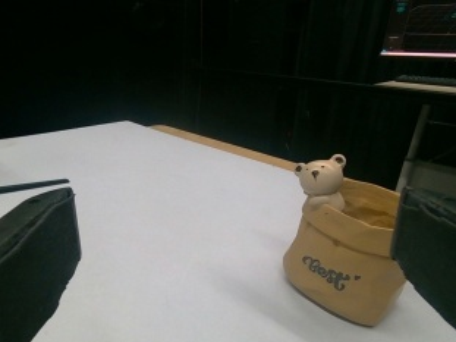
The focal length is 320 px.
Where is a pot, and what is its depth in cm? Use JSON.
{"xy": [342, 270], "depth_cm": 20.7}
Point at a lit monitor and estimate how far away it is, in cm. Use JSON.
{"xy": [452, 28], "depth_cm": 133.0}
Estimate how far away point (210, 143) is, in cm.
68.5
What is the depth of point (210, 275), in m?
0.258
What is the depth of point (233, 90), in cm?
163.6
